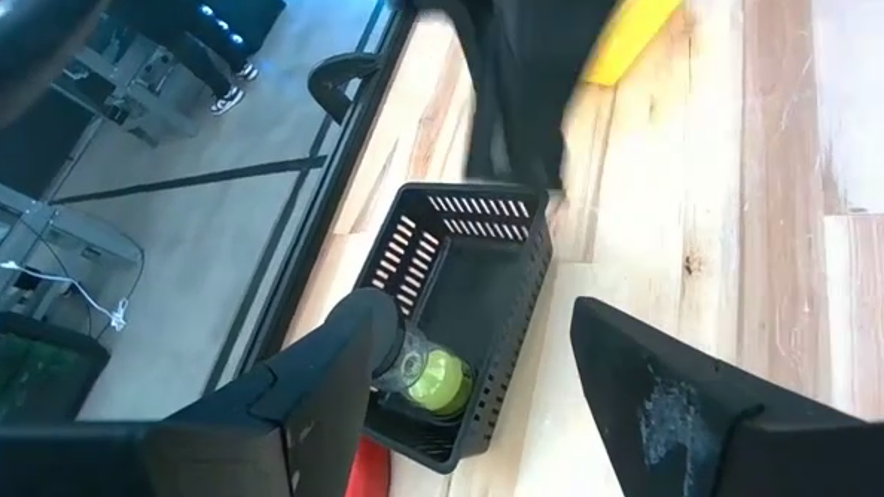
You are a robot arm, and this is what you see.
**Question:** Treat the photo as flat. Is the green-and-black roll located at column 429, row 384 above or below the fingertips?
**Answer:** below

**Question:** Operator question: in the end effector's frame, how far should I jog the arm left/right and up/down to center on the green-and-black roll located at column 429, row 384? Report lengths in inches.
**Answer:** left 0.5 in and down 4.4 in

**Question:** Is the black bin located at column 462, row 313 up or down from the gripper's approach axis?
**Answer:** down

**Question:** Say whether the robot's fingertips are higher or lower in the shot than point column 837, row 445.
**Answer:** higher

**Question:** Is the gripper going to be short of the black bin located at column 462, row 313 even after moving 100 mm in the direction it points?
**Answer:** yes

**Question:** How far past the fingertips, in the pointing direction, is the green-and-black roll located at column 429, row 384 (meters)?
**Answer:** 0.123 m

